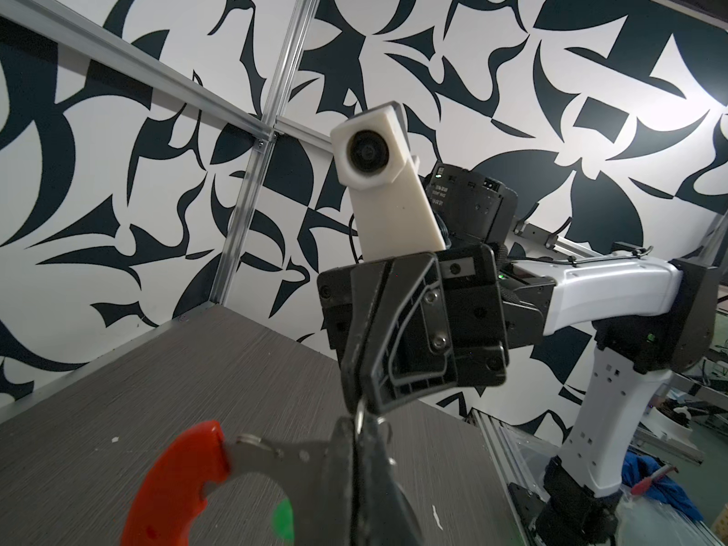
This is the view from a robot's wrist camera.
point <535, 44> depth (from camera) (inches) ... 25.0
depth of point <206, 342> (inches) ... 24.4
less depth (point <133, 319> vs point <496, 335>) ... point <496, 335>
